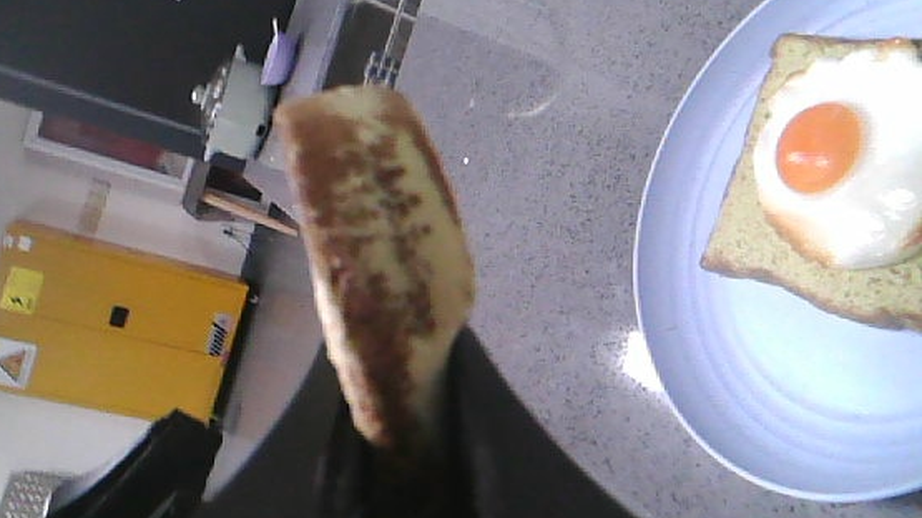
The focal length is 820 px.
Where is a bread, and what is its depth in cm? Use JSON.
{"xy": [392, 273], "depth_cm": 9.6}
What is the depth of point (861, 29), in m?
0.352
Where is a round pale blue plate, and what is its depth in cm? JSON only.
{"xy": [801, 397], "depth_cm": 33.5}
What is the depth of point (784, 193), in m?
0.336
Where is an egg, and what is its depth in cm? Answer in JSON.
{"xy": [839, 141], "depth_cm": 31.4}
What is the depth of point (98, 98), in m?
2.113
